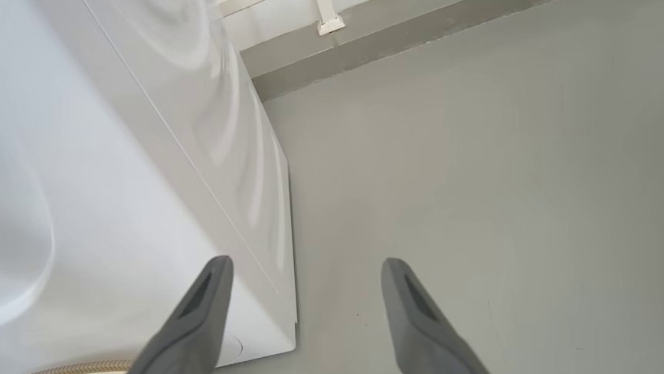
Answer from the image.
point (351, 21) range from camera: 1.037 m
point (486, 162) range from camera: 0.622 m
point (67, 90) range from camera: 0.215 m
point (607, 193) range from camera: 0.516 m
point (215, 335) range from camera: 0.082 m
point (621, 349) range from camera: 0.381 m
